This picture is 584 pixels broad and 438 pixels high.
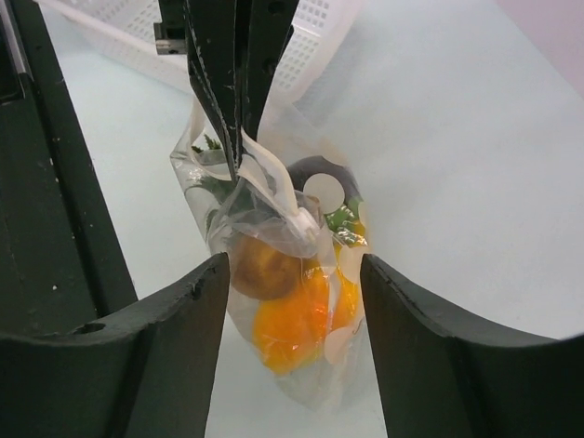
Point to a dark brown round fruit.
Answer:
(259, 269)

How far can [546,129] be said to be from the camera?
0.541 meters

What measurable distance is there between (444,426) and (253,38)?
0.582ft

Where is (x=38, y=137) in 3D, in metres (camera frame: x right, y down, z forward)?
(-0.318, -0.103, 0.456)

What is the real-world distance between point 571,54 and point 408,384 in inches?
26.18

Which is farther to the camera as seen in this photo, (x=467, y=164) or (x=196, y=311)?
(x=467, y=164)

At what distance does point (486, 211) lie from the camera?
18.73 inches

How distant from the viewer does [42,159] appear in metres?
0.445

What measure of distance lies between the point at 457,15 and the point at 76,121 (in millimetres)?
621

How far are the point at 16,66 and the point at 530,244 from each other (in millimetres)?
722

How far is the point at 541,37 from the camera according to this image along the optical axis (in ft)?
1.878

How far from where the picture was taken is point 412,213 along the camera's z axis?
46.3cm

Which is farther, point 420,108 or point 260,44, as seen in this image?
point 420,108

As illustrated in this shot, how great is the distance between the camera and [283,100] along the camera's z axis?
1.381 feet

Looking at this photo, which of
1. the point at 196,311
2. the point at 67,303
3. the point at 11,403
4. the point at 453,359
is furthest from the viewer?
the point at 67,303

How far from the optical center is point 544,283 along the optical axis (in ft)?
1.466

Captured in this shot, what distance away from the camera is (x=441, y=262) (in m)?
0.442

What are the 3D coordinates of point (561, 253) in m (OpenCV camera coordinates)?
(0.349, 0.045, 0.465)
